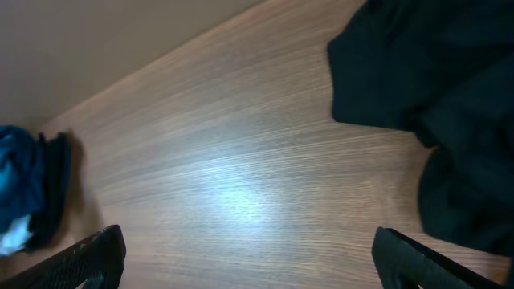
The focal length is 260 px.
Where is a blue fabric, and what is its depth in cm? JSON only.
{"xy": [22, 160], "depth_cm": 57.3}
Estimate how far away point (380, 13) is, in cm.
26.0
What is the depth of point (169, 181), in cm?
44.2
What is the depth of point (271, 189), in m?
0.33
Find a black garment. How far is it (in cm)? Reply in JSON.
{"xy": [45, 220], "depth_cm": 59.8}
